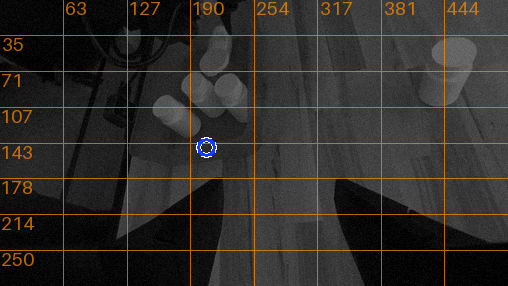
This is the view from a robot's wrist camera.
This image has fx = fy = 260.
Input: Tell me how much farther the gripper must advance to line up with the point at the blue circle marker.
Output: 21.0 cm.
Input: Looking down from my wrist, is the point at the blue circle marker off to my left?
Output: Yep.
